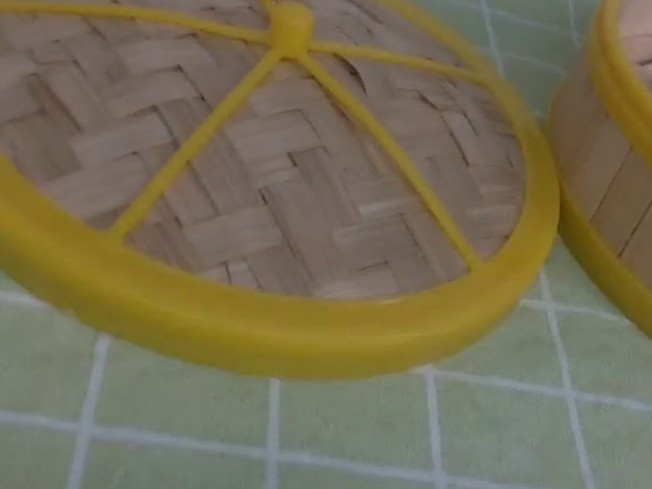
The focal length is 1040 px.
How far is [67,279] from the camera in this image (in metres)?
0.275

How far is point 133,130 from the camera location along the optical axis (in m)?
0.309

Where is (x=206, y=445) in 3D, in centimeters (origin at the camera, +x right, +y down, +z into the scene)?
(-2.9, 5.0, 26.5)

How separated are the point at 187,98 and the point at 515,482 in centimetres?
14.9

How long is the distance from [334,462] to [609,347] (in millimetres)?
112

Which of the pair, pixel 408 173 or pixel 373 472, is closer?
pixel 373 472

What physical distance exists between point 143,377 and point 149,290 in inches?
0.88

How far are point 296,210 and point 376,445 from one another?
0.236 feet

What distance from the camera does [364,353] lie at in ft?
0.940

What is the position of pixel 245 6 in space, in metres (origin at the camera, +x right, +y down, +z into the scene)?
(-0.028, -0.083, 0.368)

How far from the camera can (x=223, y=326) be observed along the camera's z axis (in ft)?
0.898

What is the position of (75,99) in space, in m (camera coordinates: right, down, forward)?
(-0.072, -0.042, 0.312)

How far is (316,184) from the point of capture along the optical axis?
31.3cm

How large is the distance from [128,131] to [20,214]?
44 mm

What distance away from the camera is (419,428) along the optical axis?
0.287 metres

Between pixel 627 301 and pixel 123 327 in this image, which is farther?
pixel 627 301

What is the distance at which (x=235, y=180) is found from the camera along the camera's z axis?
0.304 metres

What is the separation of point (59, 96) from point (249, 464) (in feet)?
0.403

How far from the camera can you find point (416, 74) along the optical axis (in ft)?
1.224

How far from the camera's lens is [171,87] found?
0.324m

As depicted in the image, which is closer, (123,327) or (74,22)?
(123,327)
